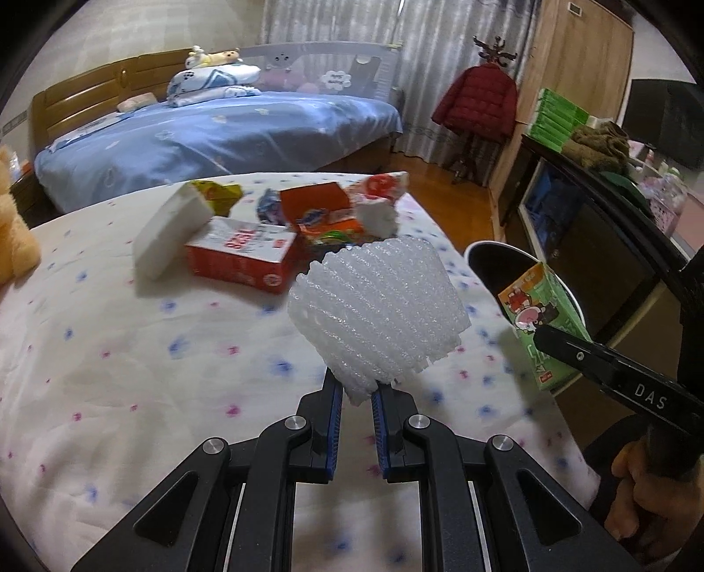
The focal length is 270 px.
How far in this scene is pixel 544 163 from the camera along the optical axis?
862 millimetres

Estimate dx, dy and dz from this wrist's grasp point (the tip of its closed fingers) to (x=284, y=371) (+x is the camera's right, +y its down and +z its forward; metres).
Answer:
(-0.044, 0.007, 0.029)

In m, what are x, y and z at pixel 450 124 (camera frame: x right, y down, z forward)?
(0.770, -1.446, 1.767)

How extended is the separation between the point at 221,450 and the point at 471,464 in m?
0.070

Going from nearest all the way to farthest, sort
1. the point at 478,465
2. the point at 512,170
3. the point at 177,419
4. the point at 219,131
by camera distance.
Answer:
the point at 478,465 < the point at 177,419 < the point at 219,131 < the point at 512,170

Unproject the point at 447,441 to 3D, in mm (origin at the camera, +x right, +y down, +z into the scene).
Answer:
(25, 39, 66)

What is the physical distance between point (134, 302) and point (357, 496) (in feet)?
0.705

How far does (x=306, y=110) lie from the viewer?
73.0 centimetres

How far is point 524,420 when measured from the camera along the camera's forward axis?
15.4 centimetres

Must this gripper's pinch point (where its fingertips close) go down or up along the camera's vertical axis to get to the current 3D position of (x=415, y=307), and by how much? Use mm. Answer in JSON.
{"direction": "up", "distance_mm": 33}

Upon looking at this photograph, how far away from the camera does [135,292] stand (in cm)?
17.5

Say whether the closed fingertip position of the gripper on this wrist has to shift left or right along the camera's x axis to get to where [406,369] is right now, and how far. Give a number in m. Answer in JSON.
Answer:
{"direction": "right", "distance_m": 0.019}

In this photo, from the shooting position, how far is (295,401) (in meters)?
0.148

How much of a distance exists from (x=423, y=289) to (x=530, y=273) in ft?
0.379

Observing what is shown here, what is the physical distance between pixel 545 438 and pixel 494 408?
0.174 ft

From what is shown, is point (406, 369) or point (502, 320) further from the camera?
point (502, 320)

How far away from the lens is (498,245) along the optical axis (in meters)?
0.366

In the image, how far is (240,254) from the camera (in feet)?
0.600

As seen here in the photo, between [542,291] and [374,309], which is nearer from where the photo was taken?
[374,309]

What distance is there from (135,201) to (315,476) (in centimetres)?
41.7

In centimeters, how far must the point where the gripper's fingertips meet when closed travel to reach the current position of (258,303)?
10.0

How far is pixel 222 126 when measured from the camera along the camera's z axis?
1.543 ft

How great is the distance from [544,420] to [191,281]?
0.302 meters

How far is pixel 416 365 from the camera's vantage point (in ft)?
0.332

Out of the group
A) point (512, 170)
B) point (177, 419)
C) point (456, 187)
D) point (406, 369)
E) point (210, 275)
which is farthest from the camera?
point (456, 187)

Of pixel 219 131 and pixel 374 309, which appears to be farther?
pixel 219 131

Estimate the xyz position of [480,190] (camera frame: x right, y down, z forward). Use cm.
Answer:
(108.2, -96.8, 204.2)
